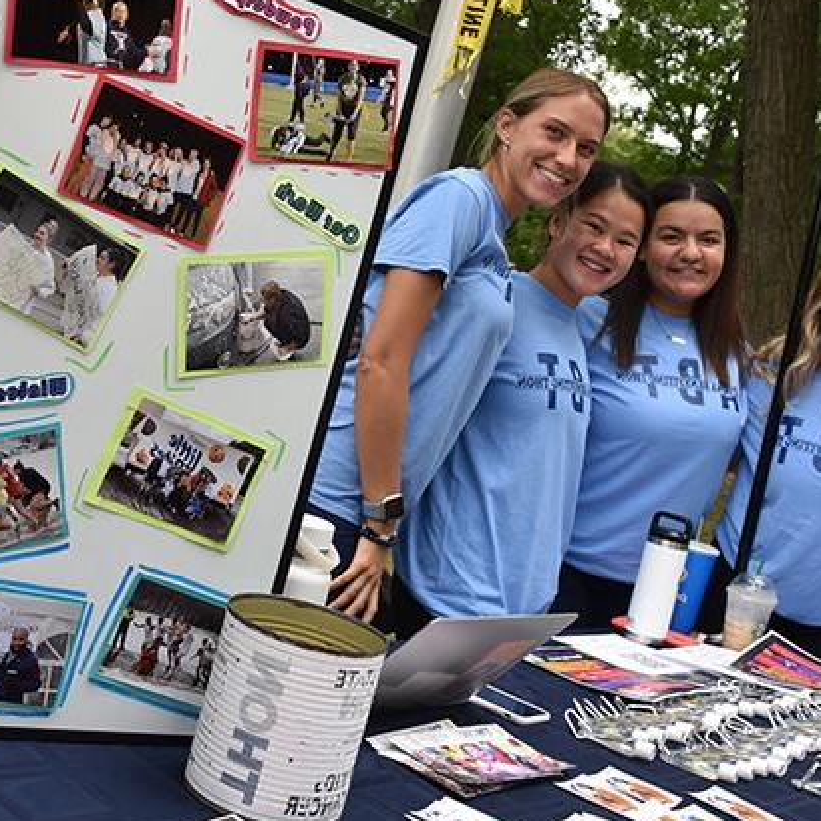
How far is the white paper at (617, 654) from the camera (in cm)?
243.9
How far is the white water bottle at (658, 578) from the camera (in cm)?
257.4
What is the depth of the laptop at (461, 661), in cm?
176.1
